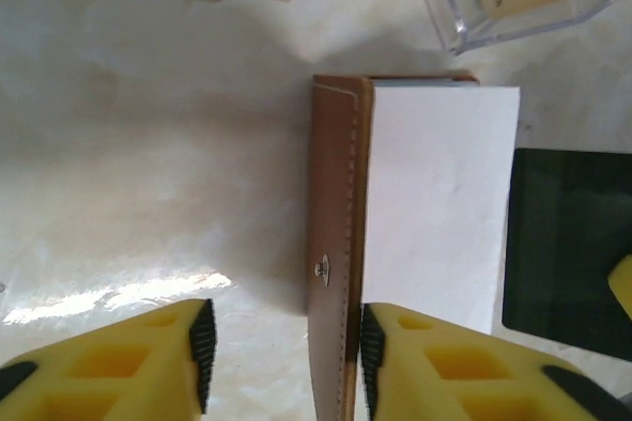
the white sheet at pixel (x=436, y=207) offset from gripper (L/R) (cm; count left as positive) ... -5
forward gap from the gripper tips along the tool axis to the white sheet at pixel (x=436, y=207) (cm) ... 5
